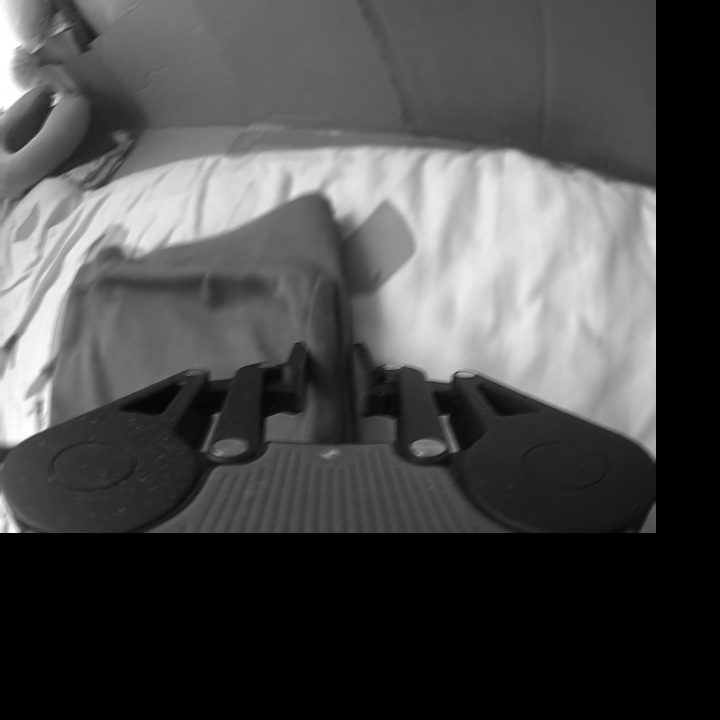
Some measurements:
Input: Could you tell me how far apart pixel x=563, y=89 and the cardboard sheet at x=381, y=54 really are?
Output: 14 cm
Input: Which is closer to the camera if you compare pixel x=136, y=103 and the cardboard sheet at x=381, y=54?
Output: The cardboard sheet at x=381, y=54
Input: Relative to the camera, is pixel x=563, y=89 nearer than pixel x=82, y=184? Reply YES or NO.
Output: YES
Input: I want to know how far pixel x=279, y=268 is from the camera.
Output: 18 cm
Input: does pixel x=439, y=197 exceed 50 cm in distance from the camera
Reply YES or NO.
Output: NO
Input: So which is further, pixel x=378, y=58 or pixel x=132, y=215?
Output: Pixel x=132, y=215
